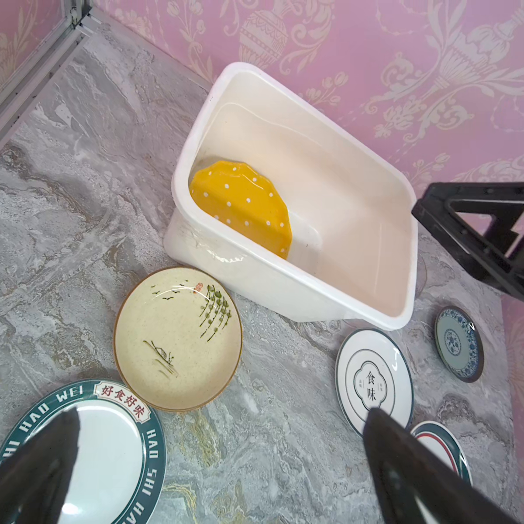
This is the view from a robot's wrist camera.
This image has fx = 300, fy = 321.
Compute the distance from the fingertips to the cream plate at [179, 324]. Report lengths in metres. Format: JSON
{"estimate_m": 0.339}
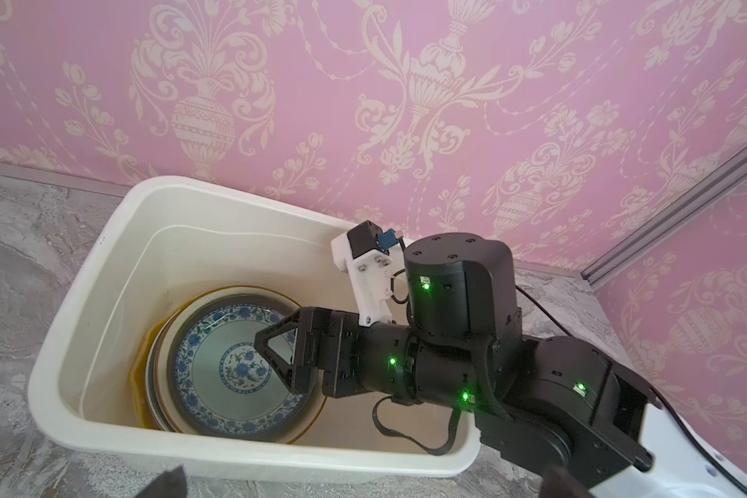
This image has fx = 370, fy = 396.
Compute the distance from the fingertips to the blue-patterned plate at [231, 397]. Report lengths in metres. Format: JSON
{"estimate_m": 0.317}
